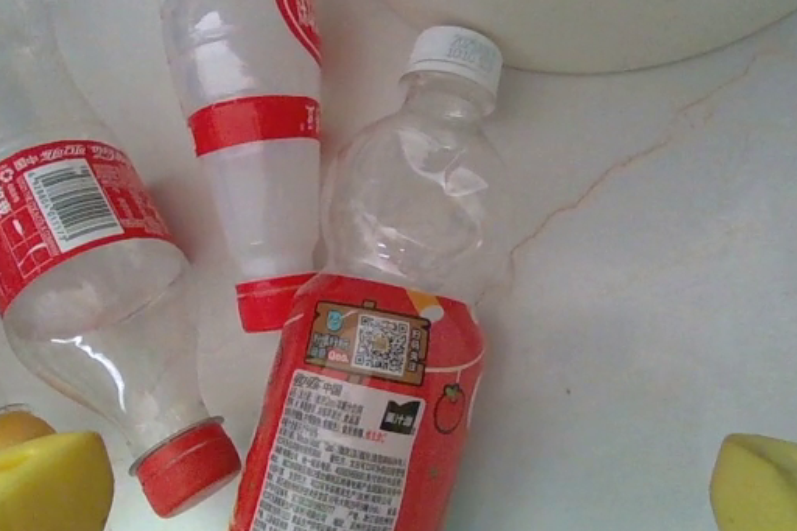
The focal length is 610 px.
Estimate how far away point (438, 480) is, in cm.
16.2
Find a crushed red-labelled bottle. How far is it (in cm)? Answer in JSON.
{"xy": [83, 265], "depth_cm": 19.5}
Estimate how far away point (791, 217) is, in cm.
18.7
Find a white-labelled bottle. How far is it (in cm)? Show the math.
Position in the image: (238, 19)
Endpoints: (180, 104), (318, 89)
Size in the image = √((318 − 180)² + (104 − 89)²) = 139 px
Actual size ≈ 4.7 cm
Depth = focal length × actual size / size in the image = 610 × 4.7 / 139 = 20.6 cm
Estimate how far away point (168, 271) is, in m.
0.213
